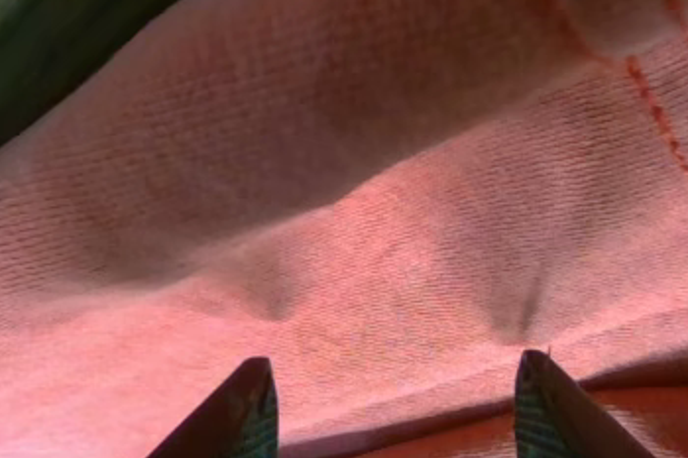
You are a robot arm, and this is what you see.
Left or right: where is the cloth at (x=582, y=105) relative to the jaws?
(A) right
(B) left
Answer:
(A) right
